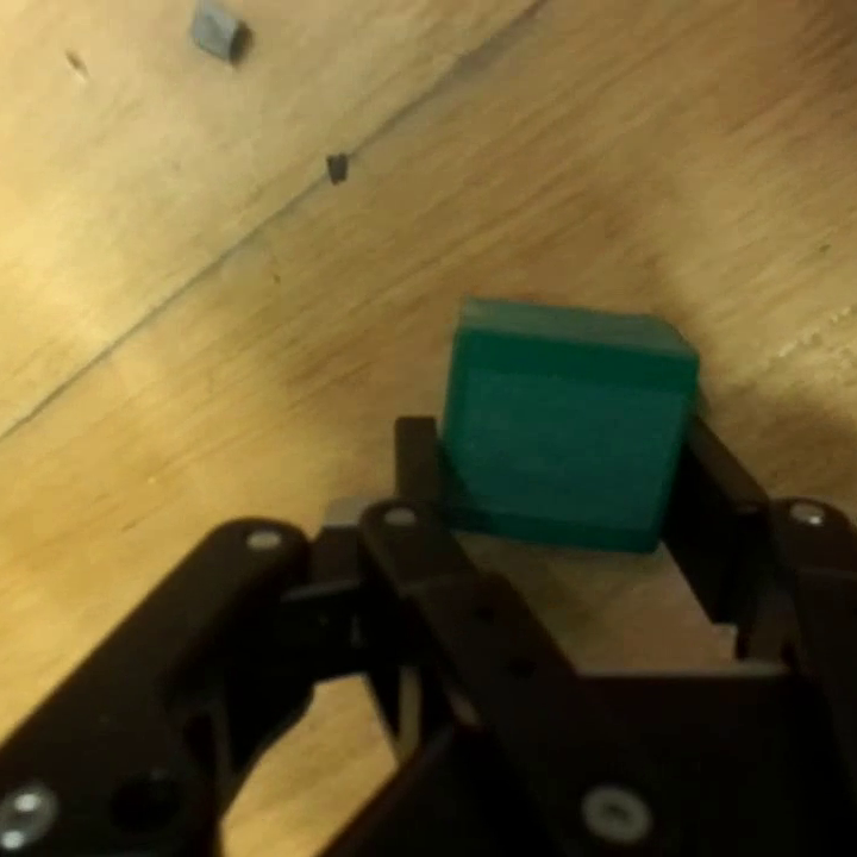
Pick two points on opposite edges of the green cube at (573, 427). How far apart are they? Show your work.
Actual size ≈ 4.1 cm
Edges: (444, 412), (684, 440)
Size in the image = sqrt((684 - 444)^2 + (440 - 412)^2) = 242 px
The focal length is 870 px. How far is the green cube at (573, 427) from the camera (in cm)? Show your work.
Depth = focal length * actual size / size in the image = 870 * 4.1 / 242 = 14.7 cm
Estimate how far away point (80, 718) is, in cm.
8.5
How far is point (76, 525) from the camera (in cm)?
23.6
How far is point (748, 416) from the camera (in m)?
0.20
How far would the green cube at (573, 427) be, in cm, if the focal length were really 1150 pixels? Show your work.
Depth = focal length * actual size / size in the image = 1150 * 4.1 / 242 = 19.5 cm
